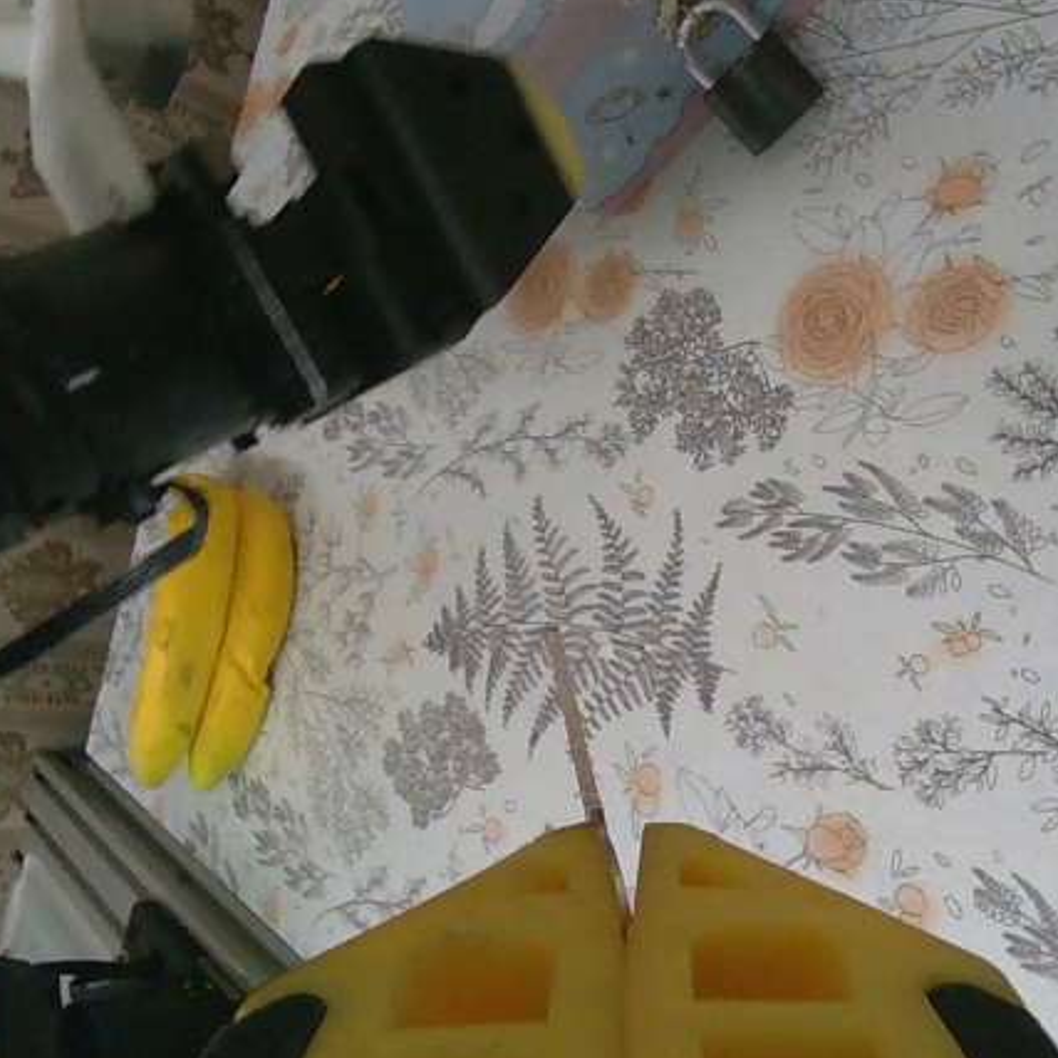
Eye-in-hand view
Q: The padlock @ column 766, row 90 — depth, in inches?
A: 12.7 inches
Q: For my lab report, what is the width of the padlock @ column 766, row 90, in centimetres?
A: 3.0 centimetres
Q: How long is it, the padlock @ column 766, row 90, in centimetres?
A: 5.2 centimetres
